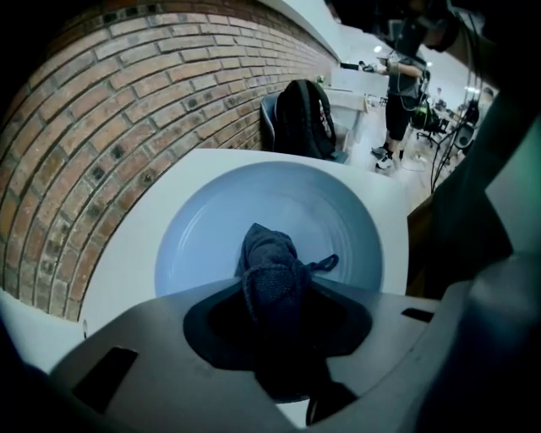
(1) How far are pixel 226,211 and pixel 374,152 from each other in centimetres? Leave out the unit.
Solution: 217.3
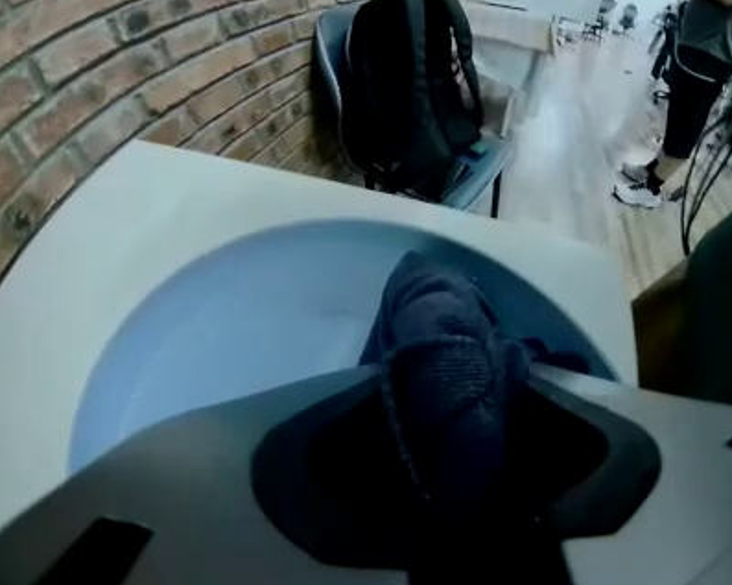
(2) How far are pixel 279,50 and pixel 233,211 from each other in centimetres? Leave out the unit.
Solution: 50.8
